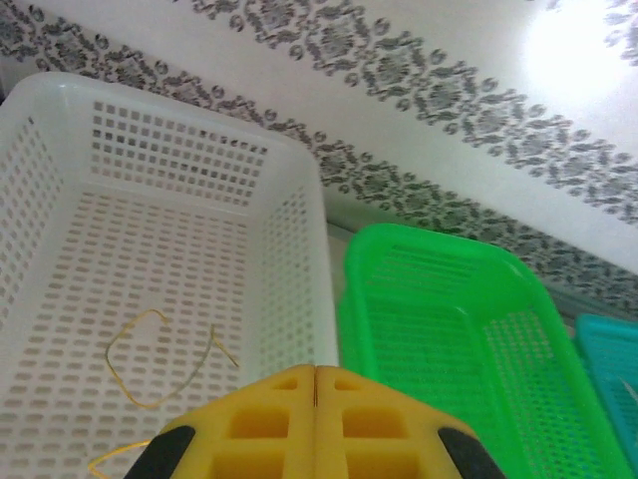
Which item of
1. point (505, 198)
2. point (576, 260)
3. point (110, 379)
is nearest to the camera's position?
point (110, 379)

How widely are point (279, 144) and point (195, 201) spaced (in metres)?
0.114

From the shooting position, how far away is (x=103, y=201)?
0.392 metres

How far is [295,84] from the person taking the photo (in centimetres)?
39.7

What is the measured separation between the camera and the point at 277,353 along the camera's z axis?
0.335m

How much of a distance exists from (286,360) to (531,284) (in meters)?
0.311

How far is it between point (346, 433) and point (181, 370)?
0.973 ft

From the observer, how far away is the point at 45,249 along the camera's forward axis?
338 millimetres

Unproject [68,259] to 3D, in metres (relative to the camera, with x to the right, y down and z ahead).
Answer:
(-0.218, 0.015, 0.347)

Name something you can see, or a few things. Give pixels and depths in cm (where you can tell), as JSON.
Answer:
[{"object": "yellow cable", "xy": [129, 330]}, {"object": "white basket", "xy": [289, 239], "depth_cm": 37.7}]

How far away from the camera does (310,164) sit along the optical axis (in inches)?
15.73

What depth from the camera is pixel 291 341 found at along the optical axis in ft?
1.058

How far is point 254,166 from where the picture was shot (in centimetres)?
41.4

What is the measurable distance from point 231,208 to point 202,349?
0.539 feet

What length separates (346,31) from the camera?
13.88 inches

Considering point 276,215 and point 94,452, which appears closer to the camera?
point 94,452

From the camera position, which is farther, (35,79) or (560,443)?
(560,443)

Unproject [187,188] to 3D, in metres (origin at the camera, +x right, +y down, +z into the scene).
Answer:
(-0.134, -0.059, 0.422)
